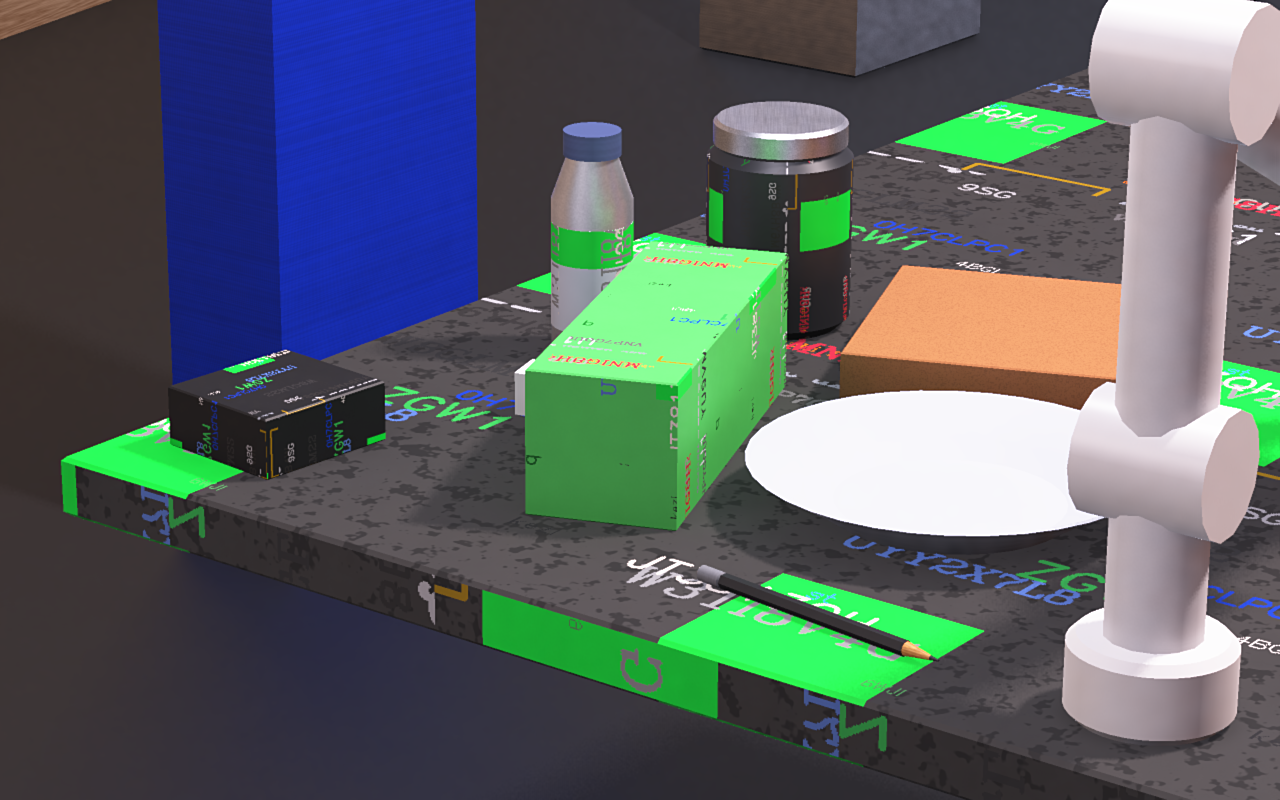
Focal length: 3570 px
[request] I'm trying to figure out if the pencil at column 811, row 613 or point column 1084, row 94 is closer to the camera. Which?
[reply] pencil at column 811, row 613
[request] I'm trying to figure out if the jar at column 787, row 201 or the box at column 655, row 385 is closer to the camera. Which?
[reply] box
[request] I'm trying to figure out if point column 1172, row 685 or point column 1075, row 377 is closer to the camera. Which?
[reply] point column 1172, row 685
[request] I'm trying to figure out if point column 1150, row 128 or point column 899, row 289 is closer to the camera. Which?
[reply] point column 1150, row 128
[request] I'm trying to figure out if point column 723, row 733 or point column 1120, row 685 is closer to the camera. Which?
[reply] point column 1120, row 685
